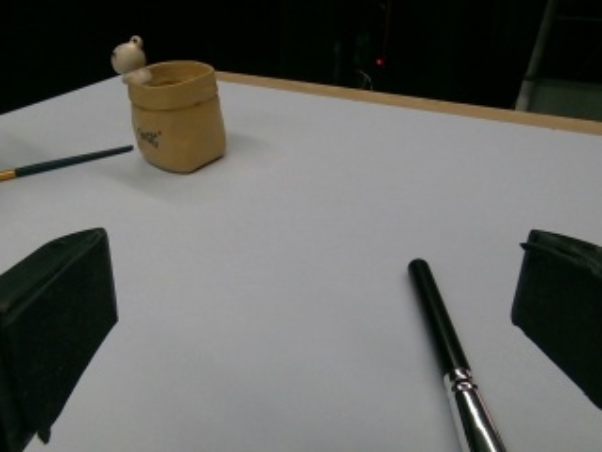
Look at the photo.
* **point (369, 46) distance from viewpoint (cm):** 198.7
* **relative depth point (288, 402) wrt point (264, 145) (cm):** -21.7
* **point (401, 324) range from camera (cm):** 20.4
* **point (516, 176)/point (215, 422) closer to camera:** point (215, 422)
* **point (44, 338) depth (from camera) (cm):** 6.1
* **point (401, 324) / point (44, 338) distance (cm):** 17.1
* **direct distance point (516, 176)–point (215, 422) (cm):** 28.0
